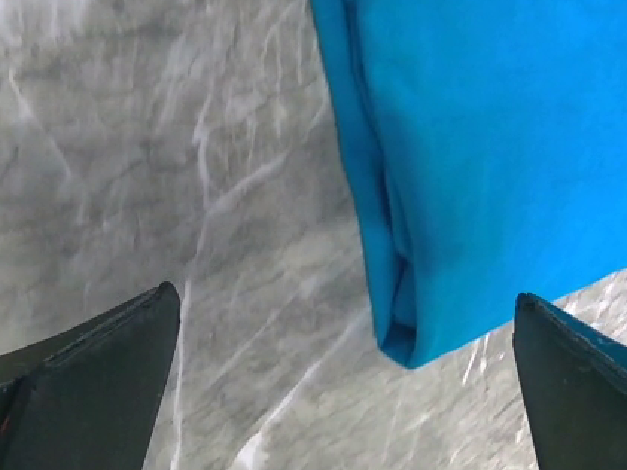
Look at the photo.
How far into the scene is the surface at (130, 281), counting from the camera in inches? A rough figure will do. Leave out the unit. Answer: 7
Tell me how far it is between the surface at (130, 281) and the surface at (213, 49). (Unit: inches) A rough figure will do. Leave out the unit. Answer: 3
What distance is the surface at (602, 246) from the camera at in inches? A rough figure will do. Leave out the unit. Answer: 9
